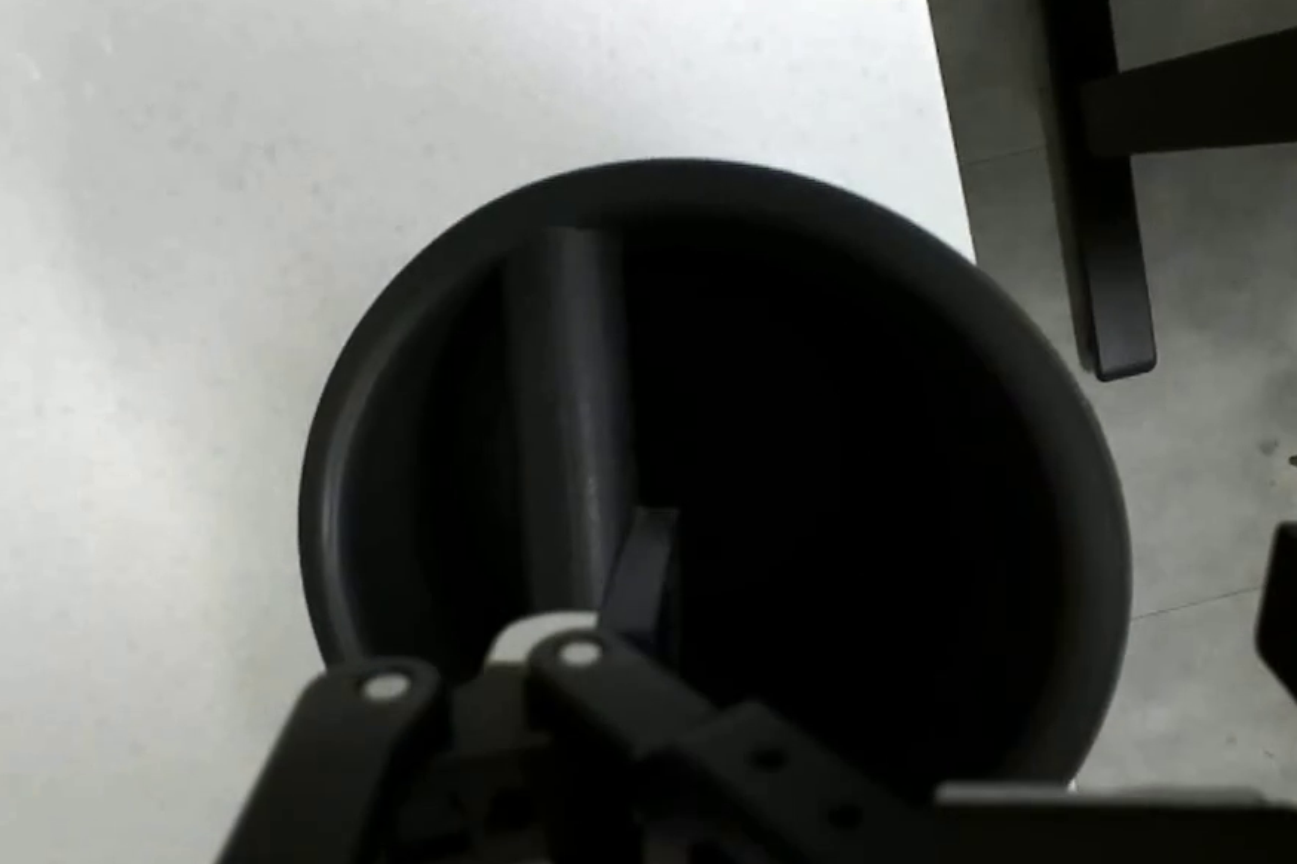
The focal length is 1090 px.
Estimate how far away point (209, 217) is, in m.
0.356
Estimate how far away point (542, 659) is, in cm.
11.3
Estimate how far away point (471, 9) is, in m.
0.347
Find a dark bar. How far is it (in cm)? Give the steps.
Position in the image: (569, 416)
Edges: (515, 422), (632, 413)
Span in pixels = √((632 - 515)² + (422 - 413)²) = 117 px
True span ≈ 2.4 cm
Distance = focal length · true span / span in pixels = 1090 · 2.4 / 117 = 22.4 cm
